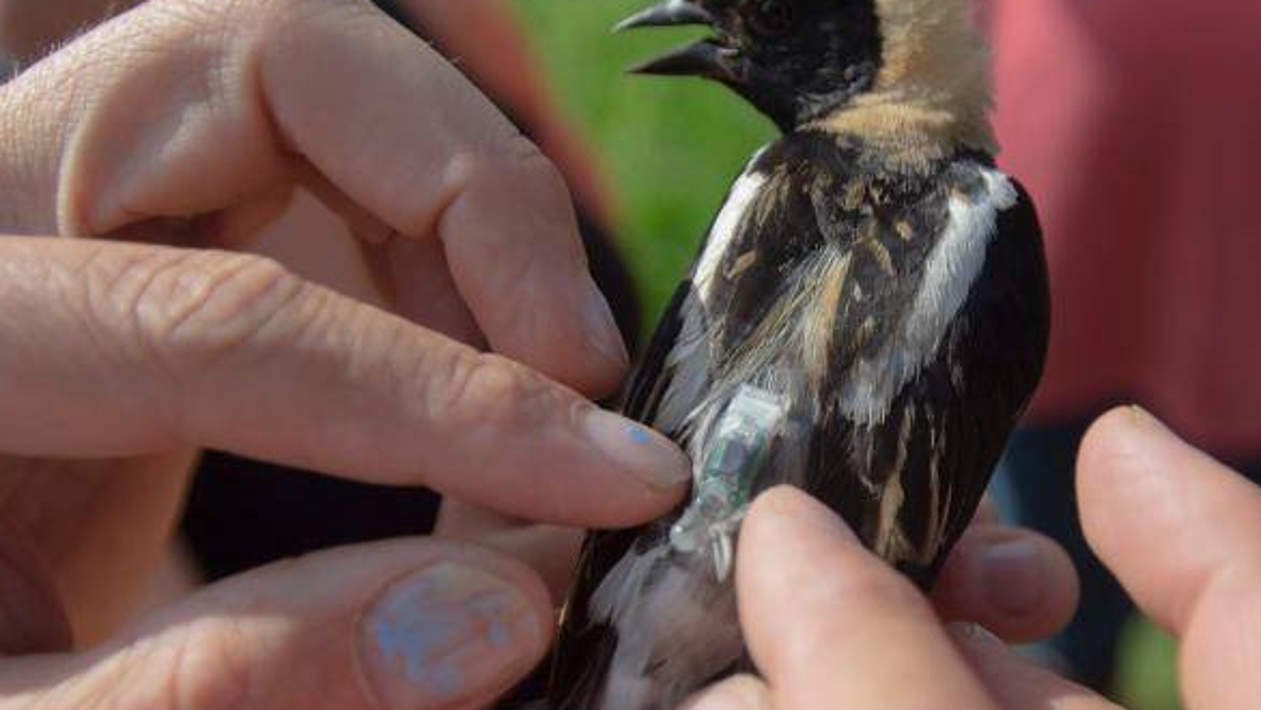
Longest side of the tracking device on bird's back @ (728, 476) — how long (inches)? Return JSON. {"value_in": 0.8}
The tracking device on bird's back @ (728, 476) is how far from the camera (inches)? Return JSON. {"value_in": 9.0}
the depth at the bobolink bird @ (760, 390) (inches)? Return JSON. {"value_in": 9.1}
